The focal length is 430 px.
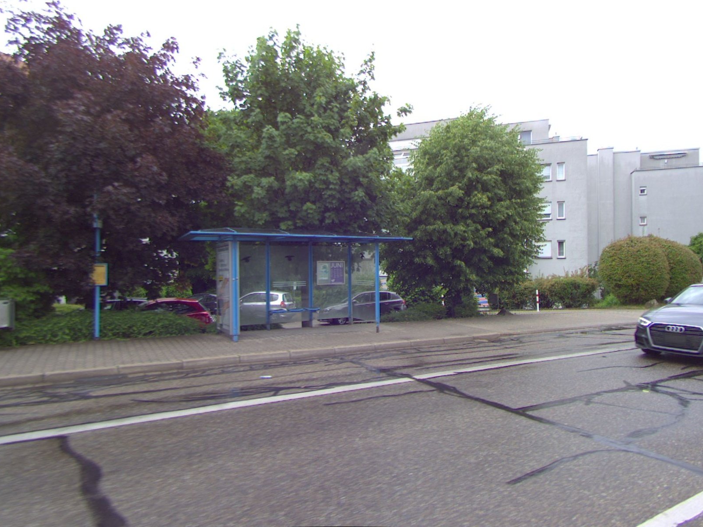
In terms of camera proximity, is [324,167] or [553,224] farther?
[553,224]

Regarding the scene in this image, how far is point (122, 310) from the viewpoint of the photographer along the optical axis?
33.2 ft

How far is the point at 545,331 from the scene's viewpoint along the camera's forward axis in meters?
11.7

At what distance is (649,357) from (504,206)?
7.91 meters

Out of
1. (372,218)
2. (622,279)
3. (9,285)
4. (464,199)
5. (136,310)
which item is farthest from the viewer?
(622,279)

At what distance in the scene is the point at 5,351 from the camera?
7.89 meters

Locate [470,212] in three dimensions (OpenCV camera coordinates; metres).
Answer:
(4.01, -1.65, 14.66)

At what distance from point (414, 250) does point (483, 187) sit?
3.04 meters

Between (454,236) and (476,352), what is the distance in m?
6.55

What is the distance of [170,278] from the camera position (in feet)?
43.6

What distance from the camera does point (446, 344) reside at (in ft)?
32.1

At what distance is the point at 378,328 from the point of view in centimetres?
1138

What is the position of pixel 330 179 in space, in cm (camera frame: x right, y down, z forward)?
(-53, -203, 1093)

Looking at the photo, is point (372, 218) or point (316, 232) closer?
point (316, 232)

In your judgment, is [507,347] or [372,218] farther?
[372,218]

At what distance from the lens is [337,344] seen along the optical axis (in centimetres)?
905

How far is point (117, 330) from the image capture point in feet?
32.7

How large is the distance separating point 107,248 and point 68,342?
2.56 metres

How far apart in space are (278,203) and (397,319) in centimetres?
491

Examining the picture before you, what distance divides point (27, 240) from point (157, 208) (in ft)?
8.45

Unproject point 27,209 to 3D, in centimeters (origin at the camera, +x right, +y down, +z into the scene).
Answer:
(-720, -116, 950)

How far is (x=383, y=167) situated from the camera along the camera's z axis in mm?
11502

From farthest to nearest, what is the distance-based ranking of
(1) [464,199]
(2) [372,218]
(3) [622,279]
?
1. (3) [622,279]
2. (1) [464,199]
3. (2) [372,218]
